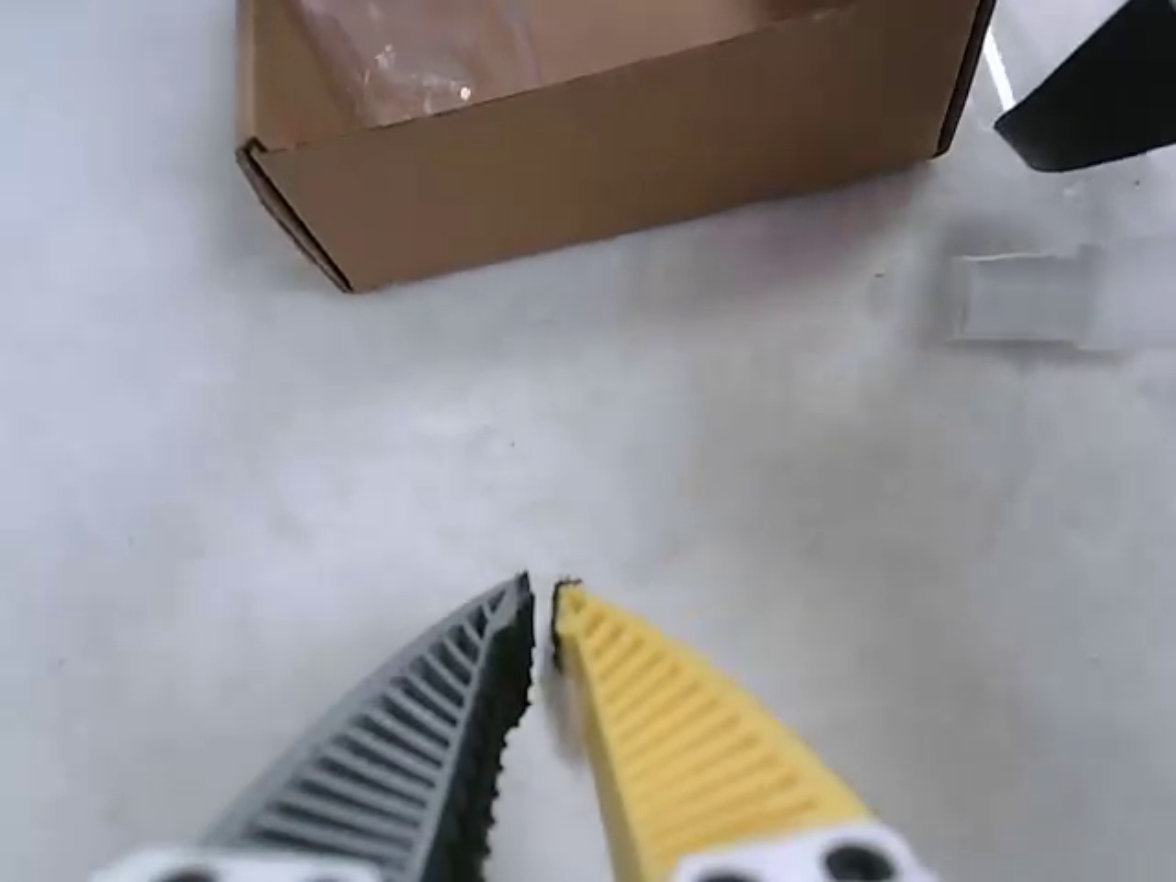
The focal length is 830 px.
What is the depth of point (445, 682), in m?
0.11
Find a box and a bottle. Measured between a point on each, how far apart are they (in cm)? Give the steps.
Box: at (607, 166), depth ≈ 19.0 cm
Bottle: at (1026, 294), depth ≈ 17.7 cm
Difference across the image ≈ 9.4 cm
Depth difference = 19.0 - 17.7 = 1.3 cm
Total distance = sqrt(difference across the image^2 + depth difference^2) = sqrt(9.4^2 + 1.3^2) = 9.5 cm
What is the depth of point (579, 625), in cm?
12.4
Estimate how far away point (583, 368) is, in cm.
20.0
